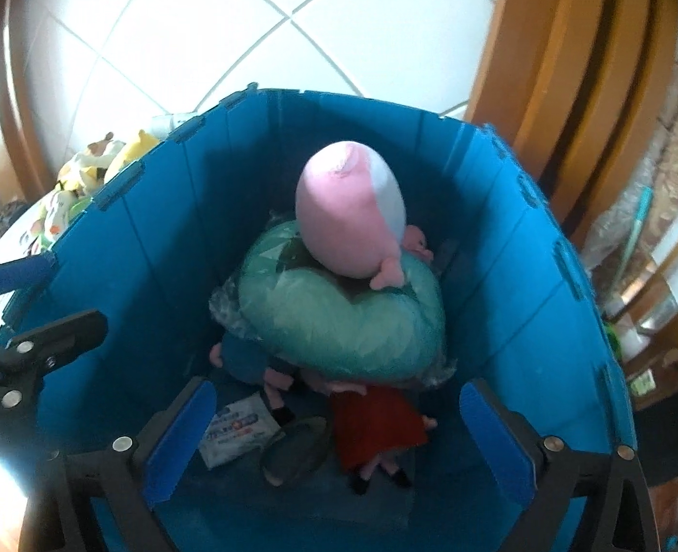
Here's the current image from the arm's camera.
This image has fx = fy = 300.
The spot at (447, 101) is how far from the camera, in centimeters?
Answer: Somewhere near 60.6 centimeters.
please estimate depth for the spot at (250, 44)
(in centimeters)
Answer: 53.2 centimeters from the camera.
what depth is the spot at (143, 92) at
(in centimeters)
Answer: Its depth is about 59.6 centimeters.
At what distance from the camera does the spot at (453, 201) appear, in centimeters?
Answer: That's 48.2 centimeters.
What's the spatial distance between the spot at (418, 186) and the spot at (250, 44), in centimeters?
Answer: Approximately 53.0 centimeters.
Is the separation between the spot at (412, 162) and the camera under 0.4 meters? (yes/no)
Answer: no
